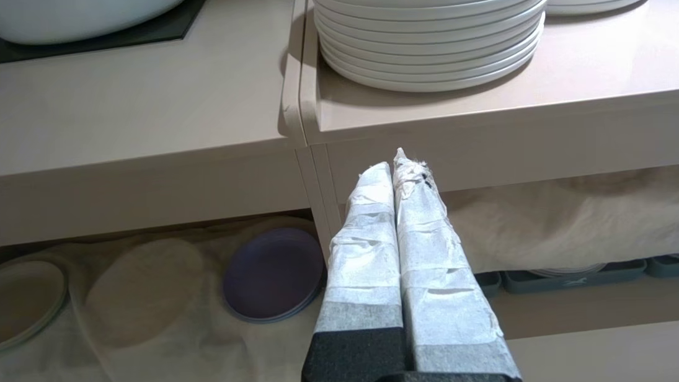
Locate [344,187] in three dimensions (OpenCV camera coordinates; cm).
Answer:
(0.6, -0.4, 39.5)

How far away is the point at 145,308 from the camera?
75.1 centimetres

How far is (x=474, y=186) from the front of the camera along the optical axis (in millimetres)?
404

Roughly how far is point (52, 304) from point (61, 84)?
1.605 feet

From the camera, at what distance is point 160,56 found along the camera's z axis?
521mm

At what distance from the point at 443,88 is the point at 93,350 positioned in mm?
739

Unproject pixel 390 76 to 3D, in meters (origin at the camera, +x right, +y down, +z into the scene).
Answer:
(0.047, -0.103, 0.358)

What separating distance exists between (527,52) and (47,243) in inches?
40.49

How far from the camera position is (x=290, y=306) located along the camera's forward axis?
0.69 meters

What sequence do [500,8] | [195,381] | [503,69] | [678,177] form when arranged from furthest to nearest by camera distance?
[195,381] > [678,177] > [503,69] > [500,8]

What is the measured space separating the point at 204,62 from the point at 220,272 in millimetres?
418

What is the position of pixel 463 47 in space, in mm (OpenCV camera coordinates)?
(105, -121, 330)

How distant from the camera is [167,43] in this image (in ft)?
1.82

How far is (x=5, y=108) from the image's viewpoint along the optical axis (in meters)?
0.47

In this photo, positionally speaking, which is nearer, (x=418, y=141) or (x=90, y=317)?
(x=418, y=141)

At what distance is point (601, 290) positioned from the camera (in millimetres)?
698

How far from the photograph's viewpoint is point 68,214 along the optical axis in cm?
41.7

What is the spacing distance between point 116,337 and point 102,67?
472mm

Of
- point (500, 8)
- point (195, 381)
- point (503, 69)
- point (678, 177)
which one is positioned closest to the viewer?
point (500, 8)

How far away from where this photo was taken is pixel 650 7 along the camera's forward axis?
0.43 metres

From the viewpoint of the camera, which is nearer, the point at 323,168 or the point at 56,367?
the point at 323,168

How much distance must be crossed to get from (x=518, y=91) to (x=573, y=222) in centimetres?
33.2

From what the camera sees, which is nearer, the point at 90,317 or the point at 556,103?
the point at 556,103
